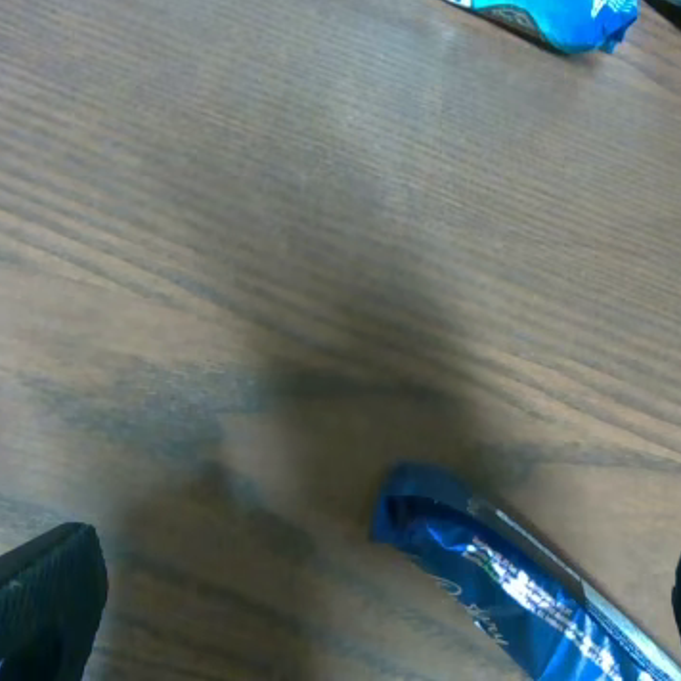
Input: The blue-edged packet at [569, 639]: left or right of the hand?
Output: Right.
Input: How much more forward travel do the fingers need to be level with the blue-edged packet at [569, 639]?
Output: 5.2cm.
